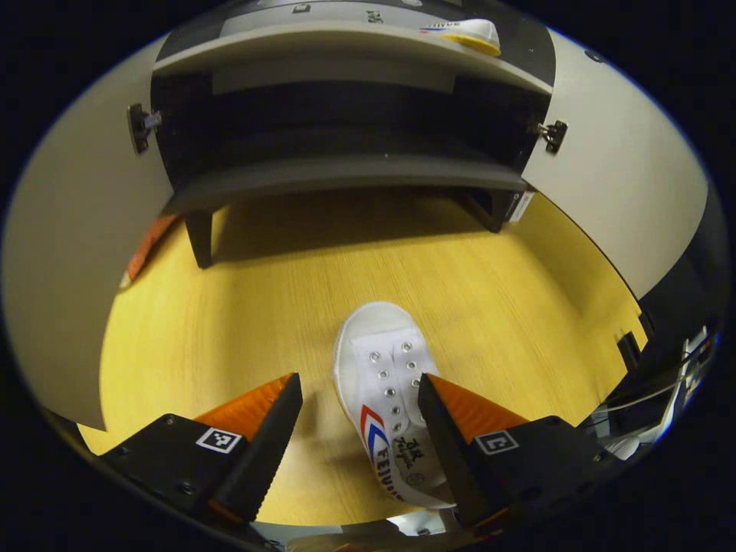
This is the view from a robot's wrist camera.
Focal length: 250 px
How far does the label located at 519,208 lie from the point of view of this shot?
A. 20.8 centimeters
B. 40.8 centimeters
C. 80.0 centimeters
B. 40.8 centimeters
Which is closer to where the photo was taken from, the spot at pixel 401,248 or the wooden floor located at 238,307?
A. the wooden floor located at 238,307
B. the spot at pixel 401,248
A. the wooden floor located at 238,307
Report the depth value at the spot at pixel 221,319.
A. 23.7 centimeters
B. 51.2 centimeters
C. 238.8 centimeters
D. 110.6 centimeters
A. 23.7 centimeters
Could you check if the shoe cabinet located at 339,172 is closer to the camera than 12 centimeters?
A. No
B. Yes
A. No
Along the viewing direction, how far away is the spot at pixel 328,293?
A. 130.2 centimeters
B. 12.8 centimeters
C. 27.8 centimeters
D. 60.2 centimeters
C. 27.8 centimeters
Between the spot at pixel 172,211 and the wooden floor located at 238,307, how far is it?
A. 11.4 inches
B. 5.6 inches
B. 5.6 inches
